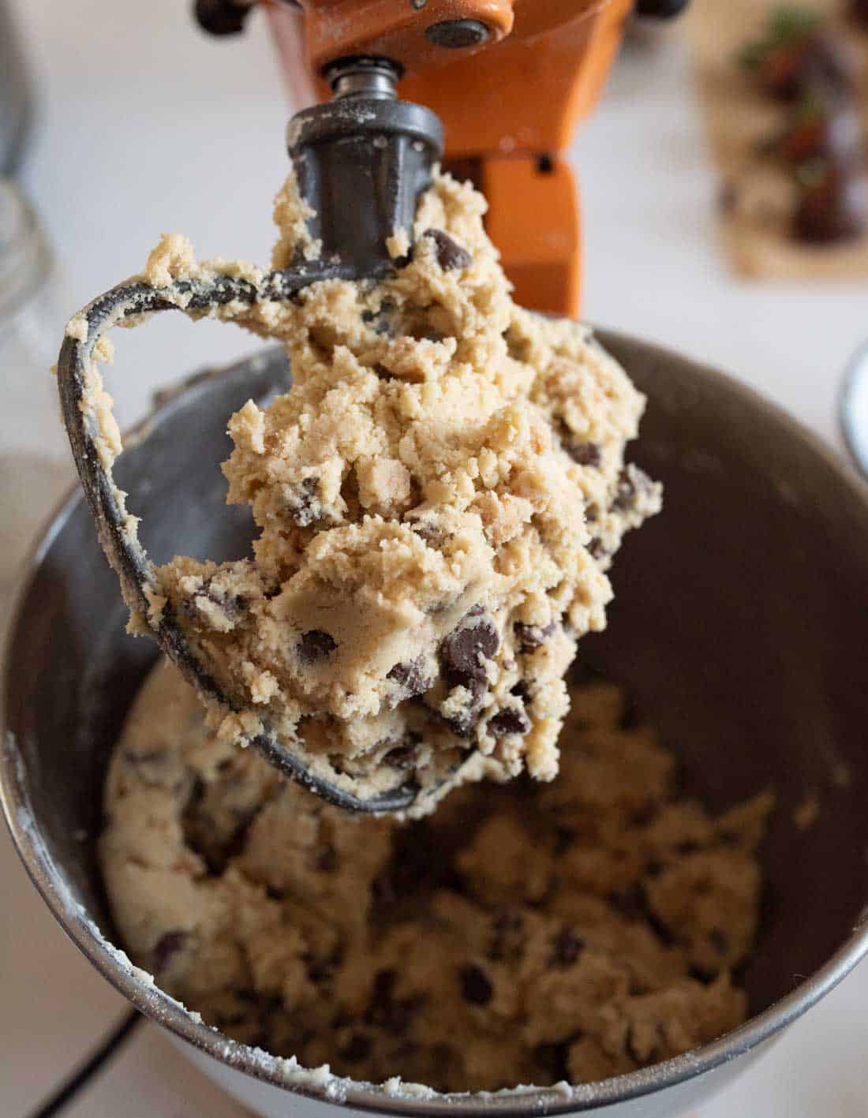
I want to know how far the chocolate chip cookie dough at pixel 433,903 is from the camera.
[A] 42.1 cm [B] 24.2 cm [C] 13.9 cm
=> A
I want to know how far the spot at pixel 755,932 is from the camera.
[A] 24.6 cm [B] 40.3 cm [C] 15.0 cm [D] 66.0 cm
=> B
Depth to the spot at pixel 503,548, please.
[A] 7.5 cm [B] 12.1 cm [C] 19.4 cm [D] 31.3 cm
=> D
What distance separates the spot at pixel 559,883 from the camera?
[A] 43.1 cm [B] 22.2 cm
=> A
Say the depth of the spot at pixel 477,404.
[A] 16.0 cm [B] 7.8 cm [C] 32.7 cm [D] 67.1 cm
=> C
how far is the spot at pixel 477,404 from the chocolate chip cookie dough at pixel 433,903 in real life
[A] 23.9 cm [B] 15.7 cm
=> B
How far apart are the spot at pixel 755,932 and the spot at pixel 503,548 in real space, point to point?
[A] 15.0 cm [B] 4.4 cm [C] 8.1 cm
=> A
